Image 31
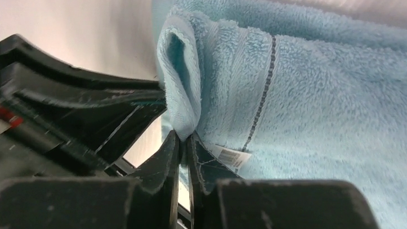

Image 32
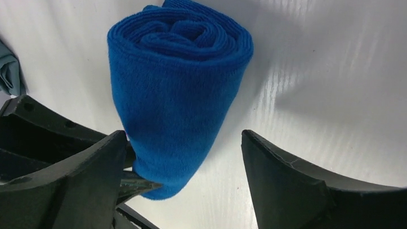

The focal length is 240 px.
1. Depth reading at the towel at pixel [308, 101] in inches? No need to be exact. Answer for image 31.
Approximately 5 inches.
